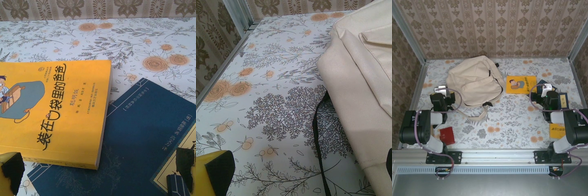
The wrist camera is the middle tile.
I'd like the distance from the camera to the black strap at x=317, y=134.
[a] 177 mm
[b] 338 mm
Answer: a
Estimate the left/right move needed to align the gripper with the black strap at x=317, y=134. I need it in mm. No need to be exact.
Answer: 9 mm to the right
